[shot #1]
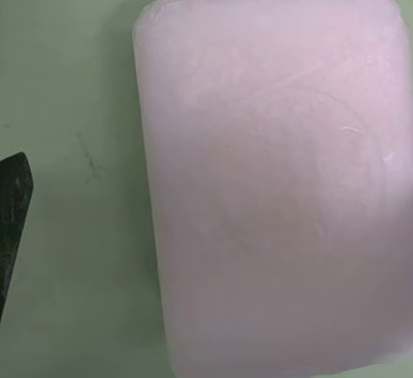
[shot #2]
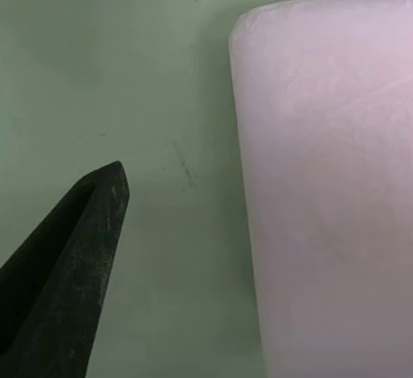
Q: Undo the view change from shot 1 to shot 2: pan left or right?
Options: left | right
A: right
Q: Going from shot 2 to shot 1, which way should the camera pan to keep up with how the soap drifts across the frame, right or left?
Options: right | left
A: left
